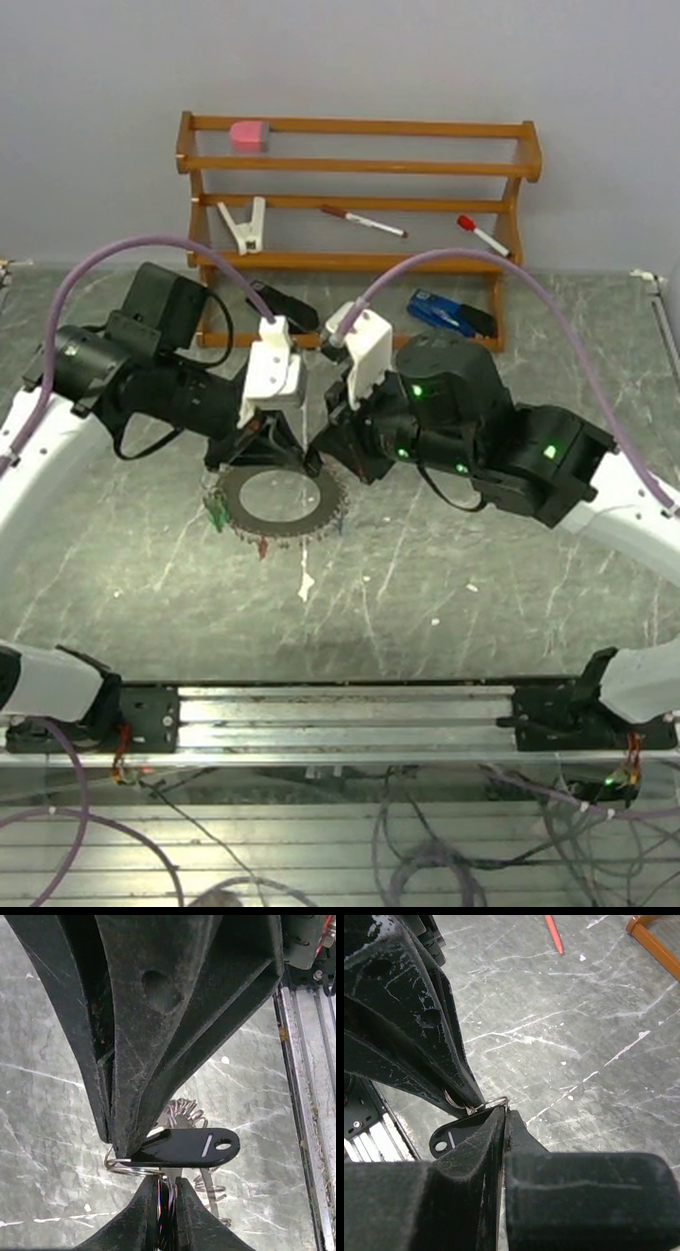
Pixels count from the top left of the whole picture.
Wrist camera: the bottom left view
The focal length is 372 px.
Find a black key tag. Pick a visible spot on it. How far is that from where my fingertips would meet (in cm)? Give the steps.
Where the fingertips would meet: at (175, 1185), depth ≈ 14.9 cm
Black key tag: at (187, 1149), depth ≈ 13.4 cm
Ahead = object depth - fingertip depth = 13.4 - 14.9 = -1.5 cm
Right of the fingertips ≈ 0.4 cm
Down from the fingertips ≈ -1.5 cm
Distance = sqrt(ahead^2 + right^2 + down^2) = sqrt((-1.5)^2 + 0.4^2 + (-1.5)^2) = 2.2 cm
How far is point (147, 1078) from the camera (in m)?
0.09
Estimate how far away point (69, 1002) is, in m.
0.09
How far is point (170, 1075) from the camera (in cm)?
12.3
